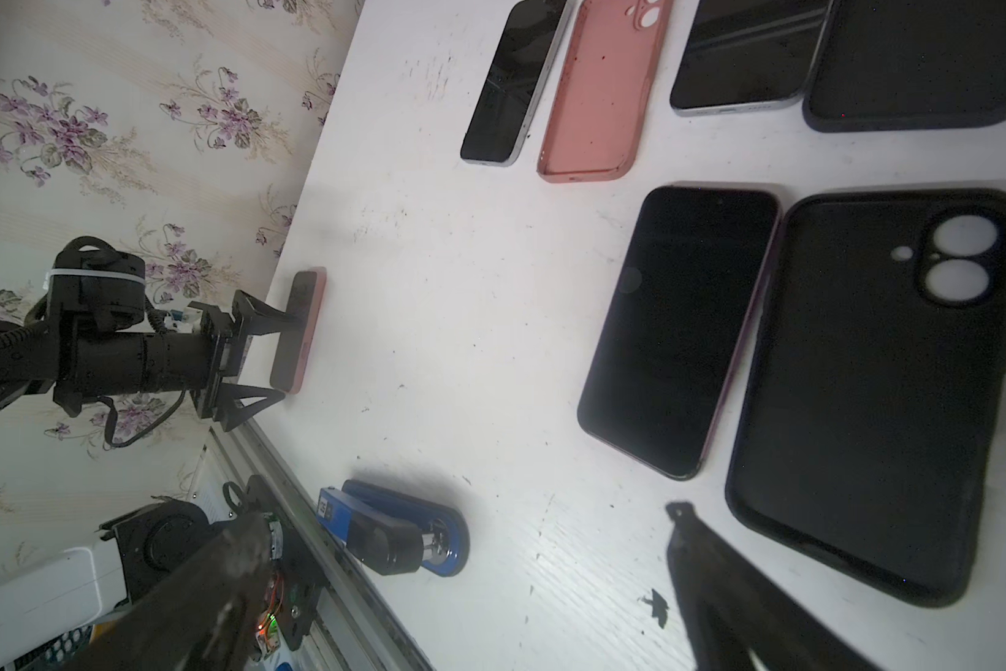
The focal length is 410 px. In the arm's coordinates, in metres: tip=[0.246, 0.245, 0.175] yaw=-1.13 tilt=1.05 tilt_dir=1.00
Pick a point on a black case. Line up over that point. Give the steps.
Black case: pixel (862, 444)
Going straight down, the gripper lands at: (685, 495)
Offset right in the picture ≈ 0.072 m
Offset up in the picture ≈ 0.020 m
Picture right, in the arm's axes = (cos(yaw), sin(yaw)) = (cos(-1.13), sin(-1.13)) = (0.427, -0.904)
Picture up, in the arm's axes = (-sin(yaw), cos(yaw)) = (0.904, 0.427)
Move = offset right * picture right + offset up * picture up = 0.072 * (0.427, -0.904) + 0.020 * (0.904, 0.427) = (0.049, -0.057) m
New position = tip + move = (0.246, 0.245) + (0.049, -0.057) = (0.295, 0.188) m
Length of the move = sqrt(0.049^2 + (-0.057)^2) = 0.075 m
Lined up before moving (within 0.02 m)? 0.075 >= 0.02, so no
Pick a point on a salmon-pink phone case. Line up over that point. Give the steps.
Salmon-pink phone case: pixel (612, 56)
Going straight down, the gripper lands at: (685, 495)
Offset right in the picture ≈ 0.001 m
Offset up in the picture ≈ 0.281 m
Picture right, in the arm's axes = (cos(yaw), sin(yaw)) = (cos(-1.13), sin(-1.13)) = (0.427, -0.904)
Picture up, in the arm's axes = (-sin(yaw), cos(yaw)) = (0.904, 0.427)
Move = offset right * picture right + offset up * picture up = 0.001 * (0.427, -0.904) + 0.281 * (0.904, 0.427) = (0.254, 0.119) m
New position = tip + move = (0.246, 0.245) + (0.254, 0.119) = (0.500, 0.364) m
Length of the move = sqrt(0.254^2 + 0.119^2) = 0.280 m
Lined up before moving (within 0.02 m)? 0.280 >= 0.02, so no
